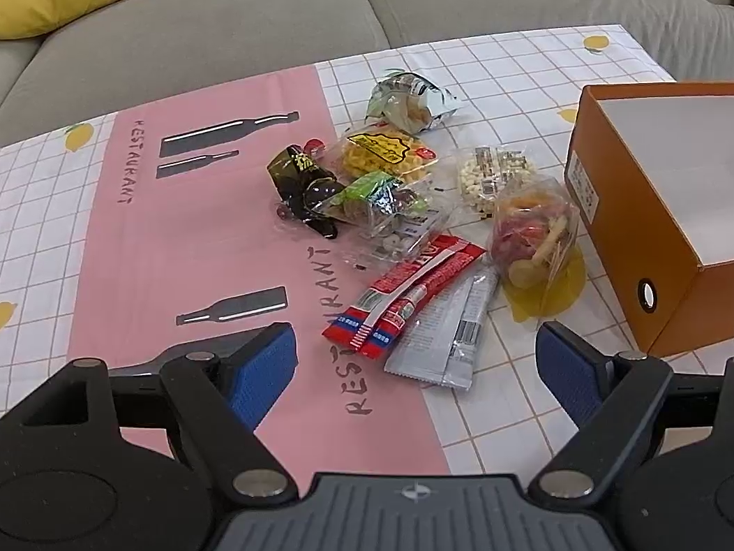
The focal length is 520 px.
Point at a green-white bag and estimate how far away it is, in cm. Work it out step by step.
Position in the image: (409, 98)
Endpoints: (373, 89), (445, 116)
Apparent size = √((445 − 373)² + (116 − 89)²) = 77 px
Actual size ≈ 8.3 cm
Distance = focal length × actual size ÷ apparent size = 520 × 8.3 ÷ 77 = 56.1 cm
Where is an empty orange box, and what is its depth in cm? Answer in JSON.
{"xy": [671, 238], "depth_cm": 32.4}
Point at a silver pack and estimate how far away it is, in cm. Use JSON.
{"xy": [448, 336], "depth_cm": 38.6}
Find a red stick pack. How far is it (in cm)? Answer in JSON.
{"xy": [406, 297], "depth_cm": 39.4}
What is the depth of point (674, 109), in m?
0.467
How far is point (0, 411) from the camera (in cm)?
32.9
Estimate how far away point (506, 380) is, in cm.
37.0
